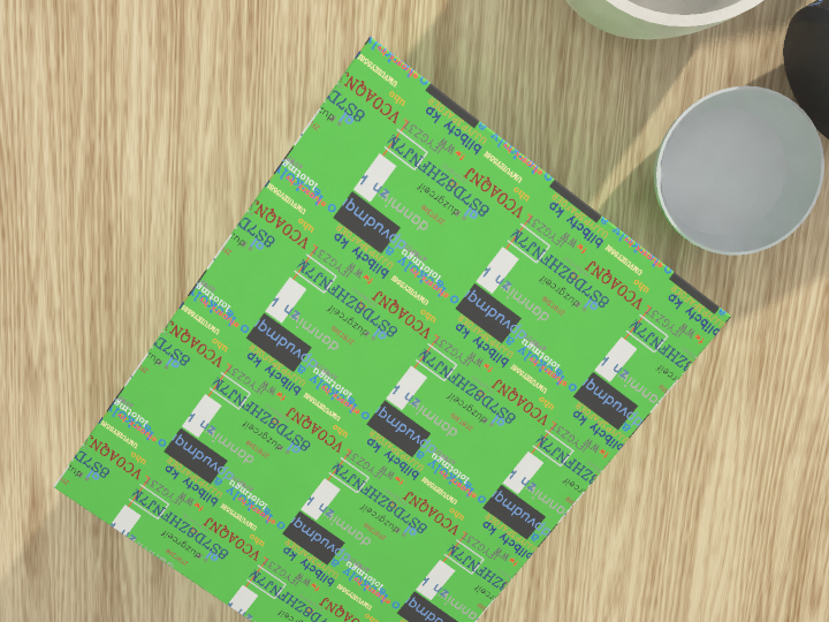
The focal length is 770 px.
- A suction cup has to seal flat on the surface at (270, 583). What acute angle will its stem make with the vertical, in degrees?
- 0 degrees
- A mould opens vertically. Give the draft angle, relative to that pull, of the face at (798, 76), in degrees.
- 0 degrees
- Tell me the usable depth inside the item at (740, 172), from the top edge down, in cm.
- 1.9 cm
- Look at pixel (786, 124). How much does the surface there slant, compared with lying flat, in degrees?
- 67 degrees
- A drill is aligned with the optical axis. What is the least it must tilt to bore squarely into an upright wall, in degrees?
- 80 degrees
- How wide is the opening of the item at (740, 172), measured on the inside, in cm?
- 6.9 cm
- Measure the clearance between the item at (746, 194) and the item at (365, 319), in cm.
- 1.7 cm
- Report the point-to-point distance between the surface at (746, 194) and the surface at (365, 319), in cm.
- 18.6 cm
